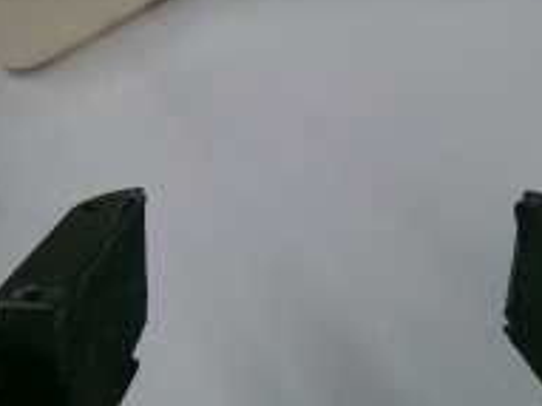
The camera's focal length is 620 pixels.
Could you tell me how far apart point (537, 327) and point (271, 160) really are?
Roughly 6.5 in.

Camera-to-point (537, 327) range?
Maybe 3.7 in.

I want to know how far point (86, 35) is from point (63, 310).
They're about 10.7 in apart.

